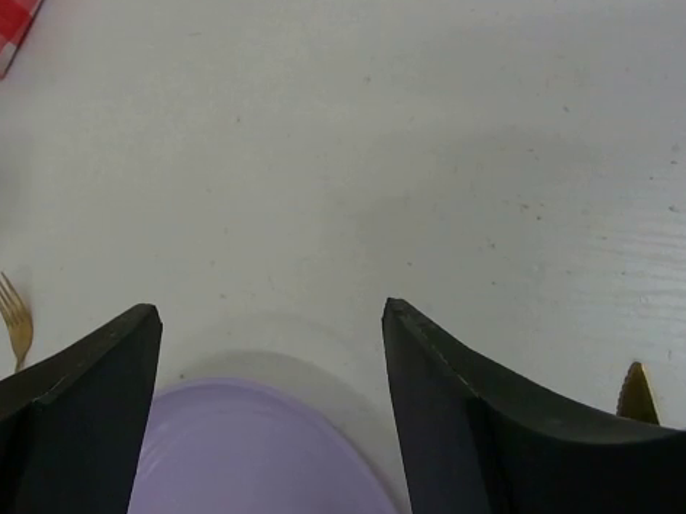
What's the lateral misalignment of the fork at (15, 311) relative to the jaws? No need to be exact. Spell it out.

Left eighteen centimetres

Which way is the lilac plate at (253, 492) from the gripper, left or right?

Left

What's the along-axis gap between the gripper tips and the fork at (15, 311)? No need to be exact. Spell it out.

Fourteen centimetres

